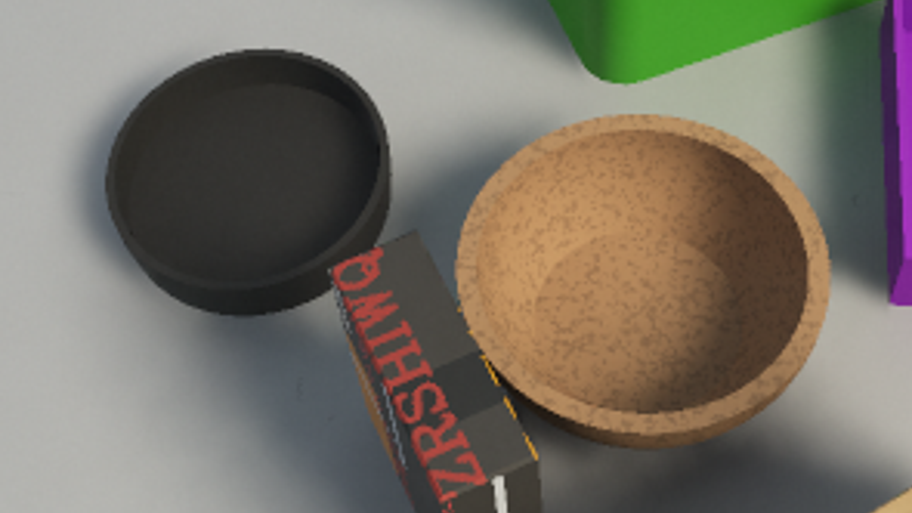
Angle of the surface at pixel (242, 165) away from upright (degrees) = 90
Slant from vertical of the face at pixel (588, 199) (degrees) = 33
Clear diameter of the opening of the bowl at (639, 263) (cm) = 7.2
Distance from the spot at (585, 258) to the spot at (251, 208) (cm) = 8.6
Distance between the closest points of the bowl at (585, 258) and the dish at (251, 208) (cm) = 2.8
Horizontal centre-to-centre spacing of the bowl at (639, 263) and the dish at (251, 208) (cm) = 10.3
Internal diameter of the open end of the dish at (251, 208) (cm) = 6.8
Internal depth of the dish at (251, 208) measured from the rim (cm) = 1.2
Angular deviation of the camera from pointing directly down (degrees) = 30
